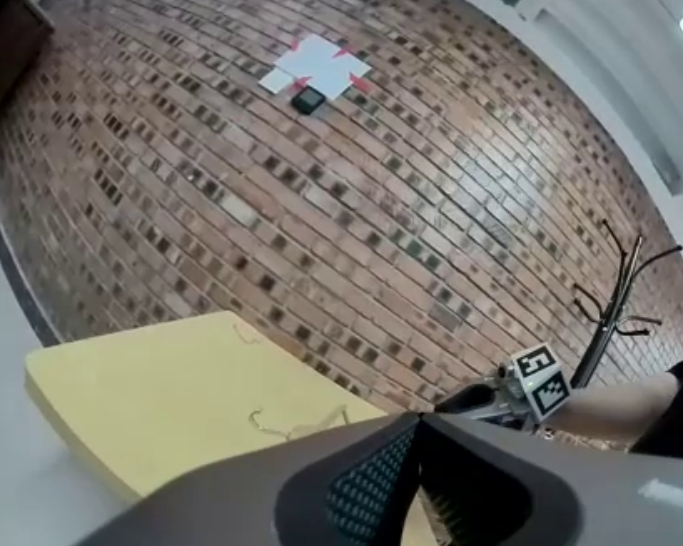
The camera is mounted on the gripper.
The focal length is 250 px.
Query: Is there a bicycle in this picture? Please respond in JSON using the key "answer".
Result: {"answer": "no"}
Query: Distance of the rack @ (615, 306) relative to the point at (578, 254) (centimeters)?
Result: about 38.8cm
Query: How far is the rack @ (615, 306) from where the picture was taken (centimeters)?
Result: about 46.2cm
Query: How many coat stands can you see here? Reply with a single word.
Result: One
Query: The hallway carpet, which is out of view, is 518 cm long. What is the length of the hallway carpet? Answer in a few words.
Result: 518 cm long
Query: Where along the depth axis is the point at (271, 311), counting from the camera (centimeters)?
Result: about 79.1cm
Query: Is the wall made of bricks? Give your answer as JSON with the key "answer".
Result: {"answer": "yes"}
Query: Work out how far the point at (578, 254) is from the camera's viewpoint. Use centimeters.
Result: about 75.5cm
